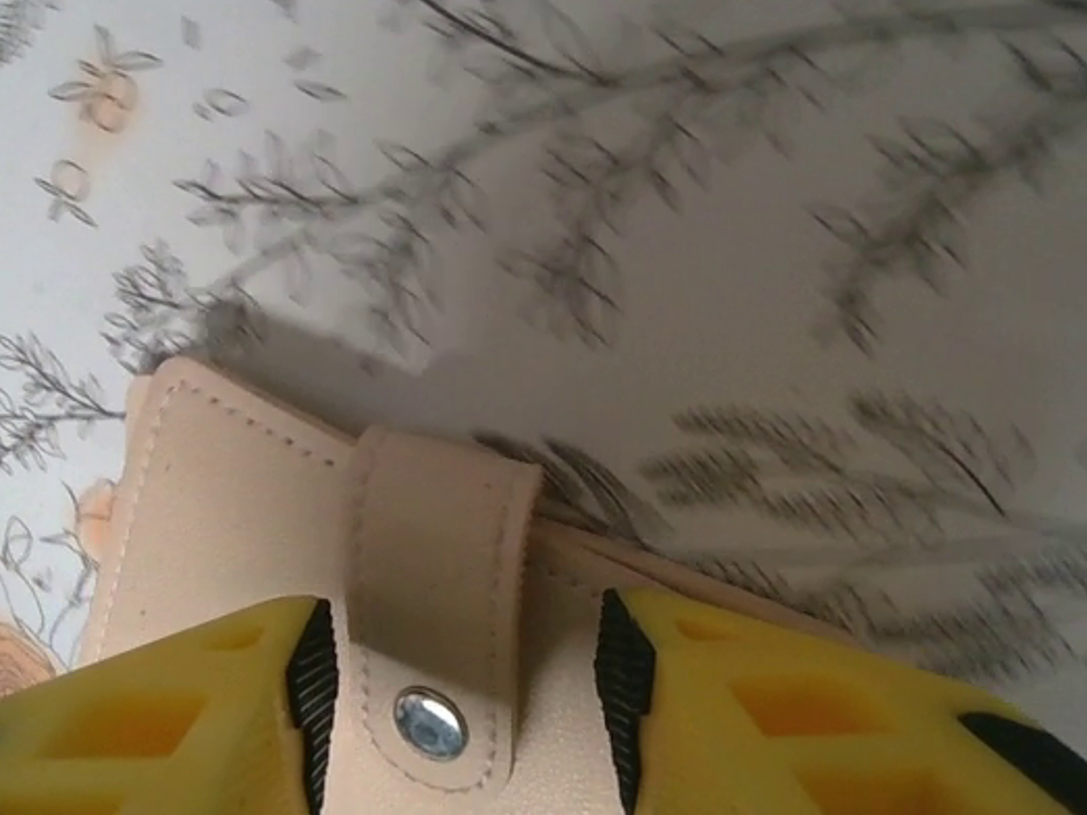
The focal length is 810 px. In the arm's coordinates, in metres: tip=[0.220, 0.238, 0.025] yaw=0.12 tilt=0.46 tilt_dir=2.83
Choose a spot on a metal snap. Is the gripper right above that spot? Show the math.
Metal snap: pixel (429, 720)
Spot straight below the gripper: (480, 616)
Gap right in the image: about -0.007 m
Gap up in the image: about -0.018 m
Image right, in the arm's axes = (cos(yaw), sin(yaw)) = (cos(0.12), sin(0.12)) = (0.993, 0.120)
Image up, in the arm's axes = (-sin(yaw), cos(yaw)) = (-0.120, 0.993)
Move = gap right * image right + gap up * image up = -0.007 * (0.993, 0.120) + (-0.018) * (-0.120, 0.993) = (-0.005, -0.019) m
Goal = tip + move = (0.220, 0.238) + (-0.005, -0.019) = (0.215, 0.219) m
Length of the move = sqrt((-0.005)^2 + (-0.019)^2) = 0.01965 m
Lined up (within 0.02 m)? 0.01965 < 0.02, so yes
